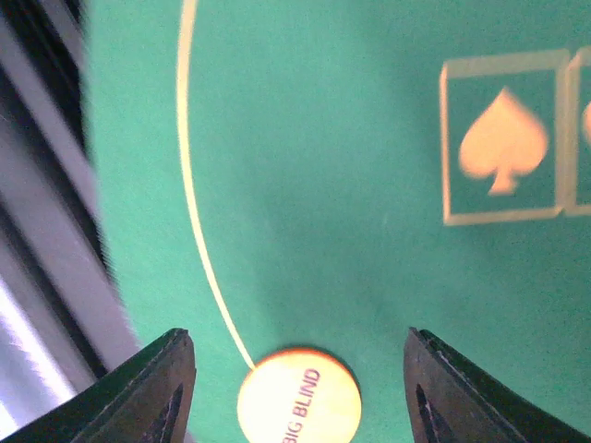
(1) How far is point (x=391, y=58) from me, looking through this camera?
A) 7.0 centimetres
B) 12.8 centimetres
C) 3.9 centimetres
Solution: B) 12.8 centimetres
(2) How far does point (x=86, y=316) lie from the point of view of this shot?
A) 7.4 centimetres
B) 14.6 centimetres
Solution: B) 14.6 centimetres
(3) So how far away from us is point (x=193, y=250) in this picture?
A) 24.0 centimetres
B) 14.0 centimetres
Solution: B) 14.0 centimetres
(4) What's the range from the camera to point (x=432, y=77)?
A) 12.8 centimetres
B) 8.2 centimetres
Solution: A) 12.8 centimetres
